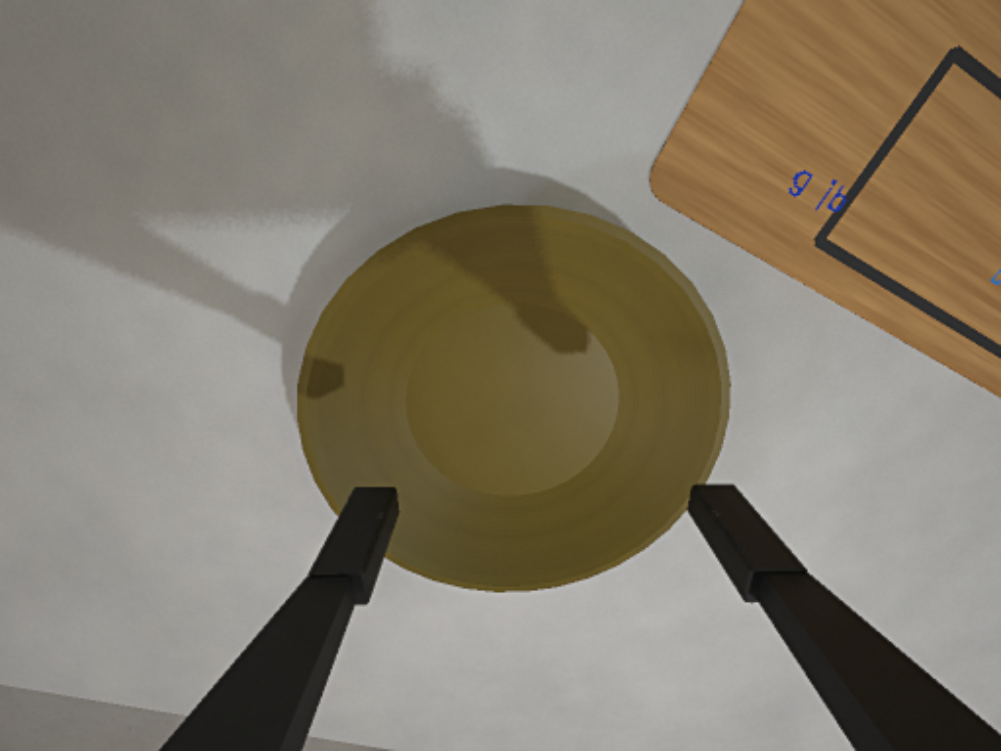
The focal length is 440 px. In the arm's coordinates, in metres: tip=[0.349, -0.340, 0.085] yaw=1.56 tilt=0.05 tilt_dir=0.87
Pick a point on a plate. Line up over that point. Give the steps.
Plate: pixel (517, 396)
Where the gripper would land: (523, 399)
Offset right in the picture ≈ -0.003 m
Offset up in the picture ≈ 0.002 m
Picture right, in the arm's axes = (cos(yaw), sin(yaw)) = (cos(1.56), sin(1.56)) = (0.011, 1.000)
Picture up, in the arm's axes = (-sin(yaw), cos(yaw)) = (-1.000, 0.011)
Move = offset right * picture right + offset up * picture up = -0.003 * (0.011, 1.000) + 0.002 * (-1.000, 0.011) = (-0.002, -0.003) m
New position = tip + move = (0.349, -0.340) + (-0.002, -0.003) = (0.347, -0.343) m
Distance to move = sqrt((-0.002)^2 + (-0.003)^2) = 0.004 m
Lined up already (within 0.02 m)? 0.004 < 0.02, so yes
